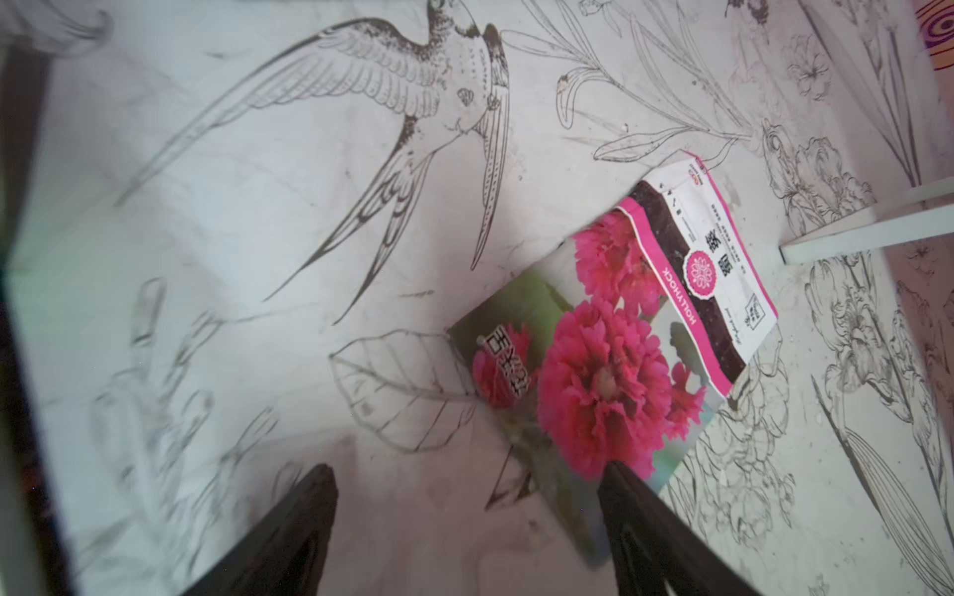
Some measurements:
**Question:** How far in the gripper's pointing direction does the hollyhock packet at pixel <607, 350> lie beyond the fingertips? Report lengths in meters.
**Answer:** 0.062

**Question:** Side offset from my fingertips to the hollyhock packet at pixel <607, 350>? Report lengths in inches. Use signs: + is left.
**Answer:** -2.4

